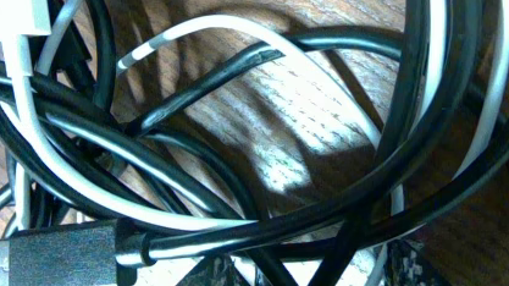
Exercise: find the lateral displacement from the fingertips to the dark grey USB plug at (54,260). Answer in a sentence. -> The side-to-side move that centers the gripper on the dark grey USB plug at (54,260) is 56mm to the left.
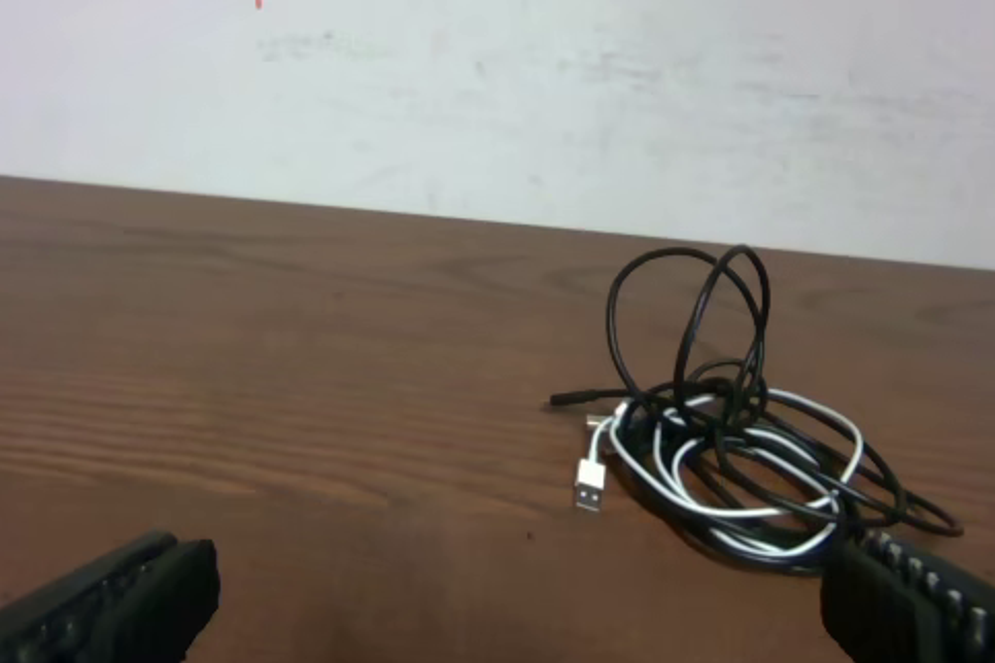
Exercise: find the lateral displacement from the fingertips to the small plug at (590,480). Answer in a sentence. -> The side-to-side move that centers the gripper on the small plug at (590,480) is 33mm to the right.
